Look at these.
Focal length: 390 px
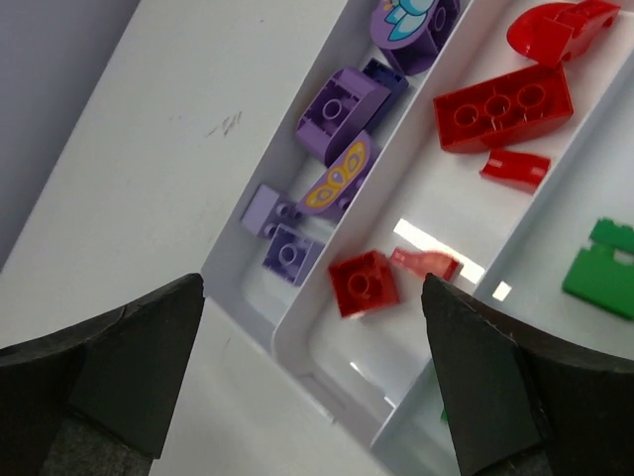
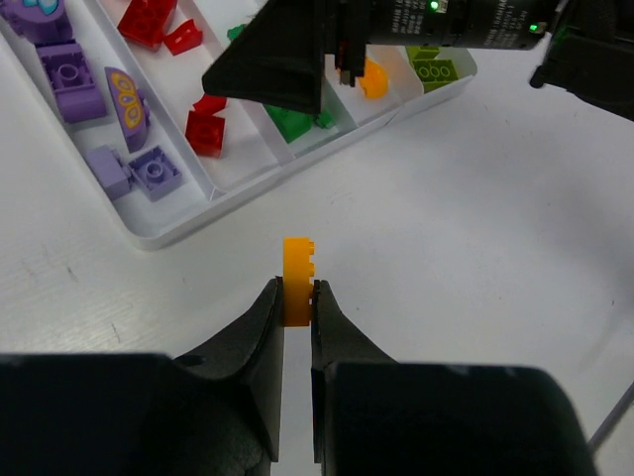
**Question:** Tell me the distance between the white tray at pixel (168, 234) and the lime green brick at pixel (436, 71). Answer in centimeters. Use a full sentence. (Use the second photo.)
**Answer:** In the real scene, the white tray at pixel (168, 234) and the lime green brick at pixel (436, 71) are separated by 36.5 cm, point to point.

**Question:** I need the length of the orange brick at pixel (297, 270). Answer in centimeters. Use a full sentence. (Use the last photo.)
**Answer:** The length of the orange brick at pixel (297, 270) is about 3.2 cm.

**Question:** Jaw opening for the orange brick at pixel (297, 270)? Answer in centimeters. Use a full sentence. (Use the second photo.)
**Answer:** A gripper closing on the orange brick at pixel (297, 270) needs an opening of about 1.0 cm.

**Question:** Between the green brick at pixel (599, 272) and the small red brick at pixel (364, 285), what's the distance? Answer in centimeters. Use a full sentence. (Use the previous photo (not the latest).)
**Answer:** The distance of the green brick at pixel (599, 272) from the small red brick at pixel (364, 285) is about 11.6 cm.

